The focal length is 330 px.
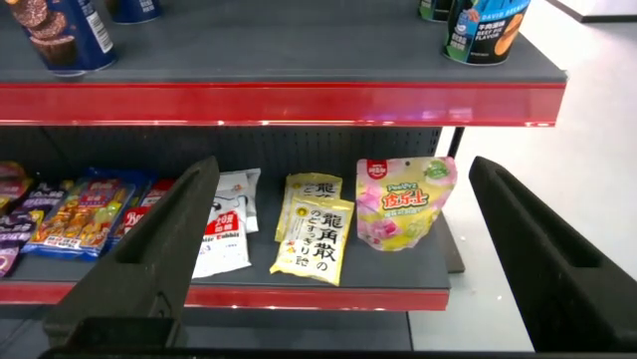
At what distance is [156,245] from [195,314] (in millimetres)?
1031

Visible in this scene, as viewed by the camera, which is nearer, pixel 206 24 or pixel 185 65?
pixel 185 65

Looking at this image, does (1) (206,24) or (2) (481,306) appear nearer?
(1) (206,24)

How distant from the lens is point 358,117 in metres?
0.312

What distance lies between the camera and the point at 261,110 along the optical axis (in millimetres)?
312

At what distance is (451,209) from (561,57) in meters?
1.722

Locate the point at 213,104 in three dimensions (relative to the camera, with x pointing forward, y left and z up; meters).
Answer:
(0.312, 0.102, 0.074)

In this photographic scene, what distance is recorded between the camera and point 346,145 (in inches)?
29.57

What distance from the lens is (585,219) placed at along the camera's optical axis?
143.1cm

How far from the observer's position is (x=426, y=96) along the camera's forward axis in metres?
0.306

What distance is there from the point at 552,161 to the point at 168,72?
6.191ft

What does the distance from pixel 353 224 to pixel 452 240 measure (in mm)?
738

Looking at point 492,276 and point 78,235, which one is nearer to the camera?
point 78,235

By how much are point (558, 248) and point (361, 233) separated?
0.589 m

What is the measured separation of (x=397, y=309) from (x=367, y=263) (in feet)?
0.325

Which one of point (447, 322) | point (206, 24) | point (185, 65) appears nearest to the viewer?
point (185, 65)

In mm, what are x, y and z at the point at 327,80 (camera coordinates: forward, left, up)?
(305, -7, 94)

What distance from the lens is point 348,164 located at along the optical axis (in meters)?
0.789

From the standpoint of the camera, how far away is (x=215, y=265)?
62.8 centimetres

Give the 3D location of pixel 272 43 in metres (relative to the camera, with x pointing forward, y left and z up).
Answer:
(0.371, 0.054, 0.156)

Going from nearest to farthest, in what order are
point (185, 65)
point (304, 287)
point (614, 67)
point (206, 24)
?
point (185, 65)
point (206, 24)
point (304, 287)
point (614, 67)

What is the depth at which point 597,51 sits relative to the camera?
2335mm

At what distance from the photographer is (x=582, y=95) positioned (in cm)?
201.0
